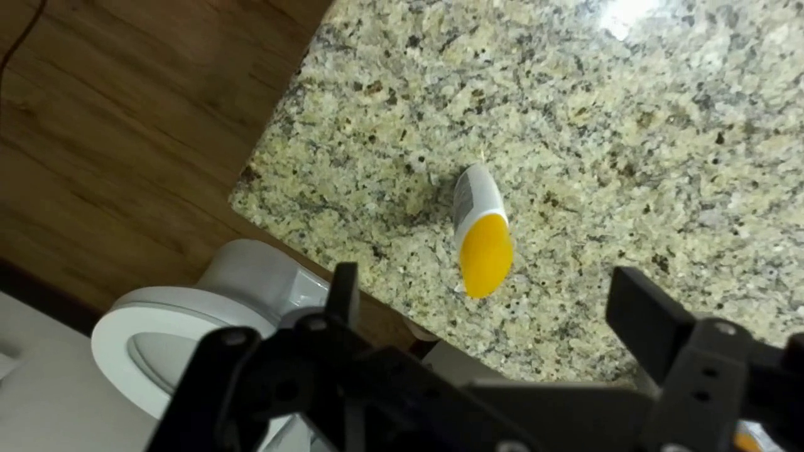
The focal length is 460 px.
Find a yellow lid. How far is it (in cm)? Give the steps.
Pixel: (487, 247)
Opposite edges: (459, 262), (512, 248)
Span in pixels = sqrt((512 - 459)^2 + (262 - 248)^2) = 55 px
True span ≈ 2.8 cm
Distance from the camera = focal length * true span / span in pixels = 460 * 2.8 / 55 = 23.4 cm
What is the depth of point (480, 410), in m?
0.077
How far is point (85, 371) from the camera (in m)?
1.281
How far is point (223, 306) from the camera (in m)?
0.974
